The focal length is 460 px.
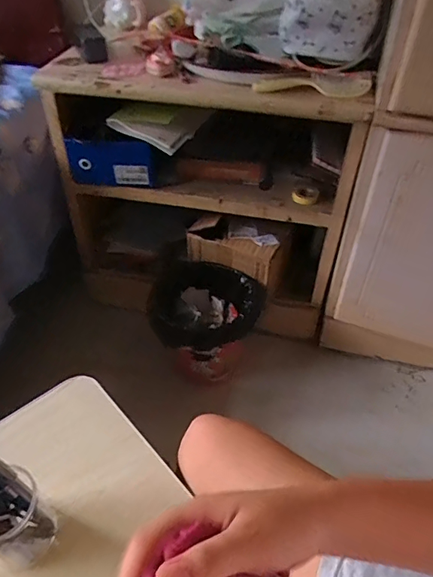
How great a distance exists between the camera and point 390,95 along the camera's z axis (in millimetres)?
805

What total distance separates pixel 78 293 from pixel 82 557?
2.772ft

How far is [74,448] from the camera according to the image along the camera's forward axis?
2.093 feet

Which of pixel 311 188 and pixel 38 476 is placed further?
pixel 311 188

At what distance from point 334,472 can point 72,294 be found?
851 mm

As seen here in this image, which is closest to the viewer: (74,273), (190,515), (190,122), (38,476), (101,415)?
(190,515)

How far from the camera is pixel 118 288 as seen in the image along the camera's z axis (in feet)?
4.391

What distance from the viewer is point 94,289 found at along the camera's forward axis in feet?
4.325

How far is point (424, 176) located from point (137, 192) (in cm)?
64.1

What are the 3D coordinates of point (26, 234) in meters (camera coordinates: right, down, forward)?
(-0.473, -0.136, 1.141)

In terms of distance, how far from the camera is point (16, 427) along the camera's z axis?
2.093 ft

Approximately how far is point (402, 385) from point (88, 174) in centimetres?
97.5

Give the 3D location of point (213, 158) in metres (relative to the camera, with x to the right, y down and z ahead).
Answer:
(-0.006, -0.309, 1.093)

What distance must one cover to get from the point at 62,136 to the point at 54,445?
0.714 meters

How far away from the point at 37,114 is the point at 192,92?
0.453m

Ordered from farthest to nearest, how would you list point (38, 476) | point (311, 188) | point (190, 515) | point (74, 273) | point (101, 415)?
1. point (74, 273)
2. point (311, 188)
3. point (101, 415)
4. point (38, 476)
5. point (190, 515)

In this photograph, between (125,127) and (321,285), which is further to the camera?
(321,285)

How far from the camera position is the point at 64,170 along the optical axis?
114.1cm

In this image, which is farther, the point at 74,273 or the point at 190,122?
the point at 74,273

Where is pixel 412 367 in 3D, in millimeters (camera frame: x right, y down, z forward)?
(532, 213, 1244)

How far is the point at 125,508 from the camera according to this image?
0.584m

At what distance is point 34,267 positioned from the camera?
3.908 ft

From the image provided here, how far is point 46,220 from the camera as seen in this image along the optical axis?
1.178m
